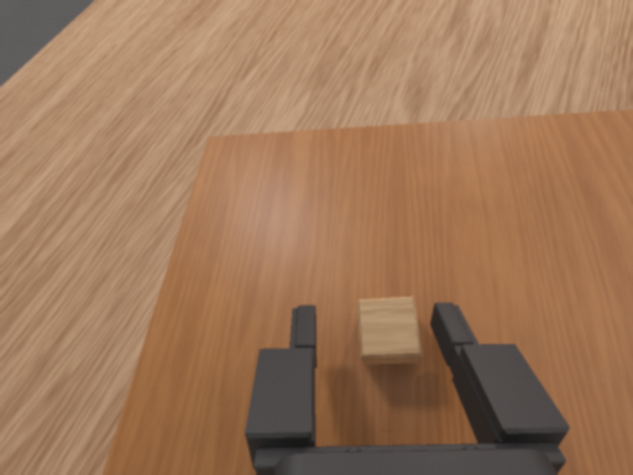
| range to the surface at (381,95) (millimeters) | 253 |
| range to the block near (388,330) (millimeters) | 150 |
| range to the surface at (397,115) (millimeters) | 241 |
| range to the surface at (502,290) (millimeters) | 174 |
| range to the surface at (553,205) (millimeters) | 189 |
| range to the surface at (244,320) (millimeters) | 193 |
